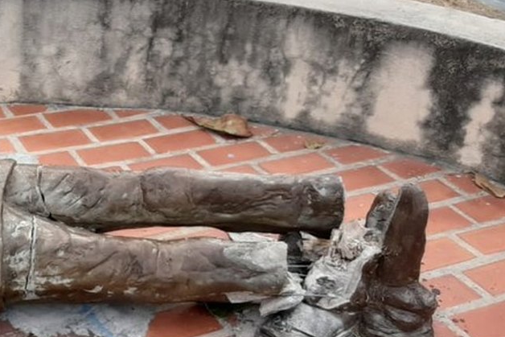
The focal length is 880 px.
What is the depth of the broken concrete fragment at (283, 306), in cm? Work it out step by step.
Edge pixels: (258, 310), (303, 297)
Real span: about 15.0 cm
Apparent span = sqrt((303 - 258)^2 + (310 - 297)^2) = 47 px
Depth = focal length * real span / apparent span = 880 * 15.0 / 47 = 280.9 cm
